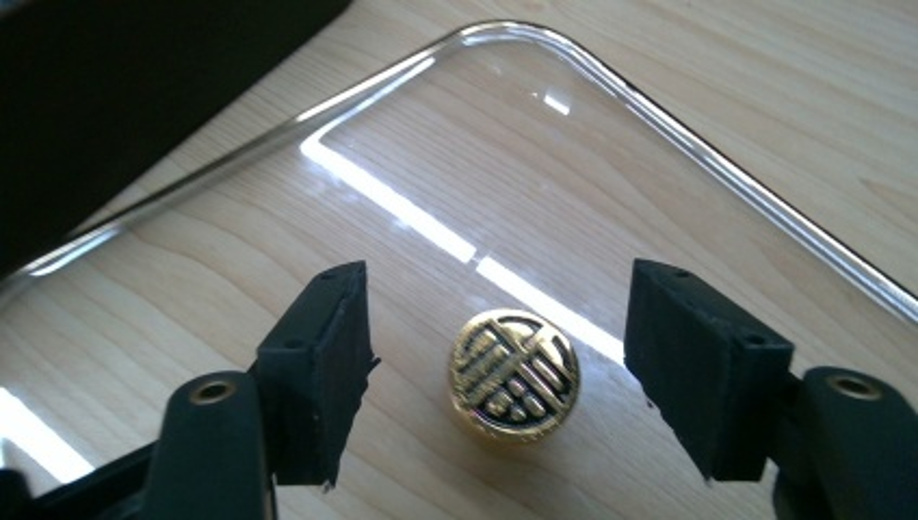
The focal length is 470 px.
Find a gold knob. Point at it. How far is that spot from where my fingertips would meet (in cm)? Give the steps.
Where the fingertips would meet: pixel (495, 287), depth ≈ 11.2 cm
Gold knob: pixel (516, 375), depth ≈ 11.8 cm
Ahead = object depth - fingertip depth = 11.8 - 11.2 = 0.6 cm
Right of the fingertips ≈ 0.6 cm
Down from the fingertips ≈ 2.2 cm
Straight-line distance = √(ahead² + right² + down²) = √(0.6² + 0.6² + 2.2²) = 2.4 cm
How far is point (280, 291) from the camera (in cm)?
15.4
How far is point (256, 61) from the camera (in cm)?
18.9
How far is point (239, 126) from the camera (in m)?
0.184
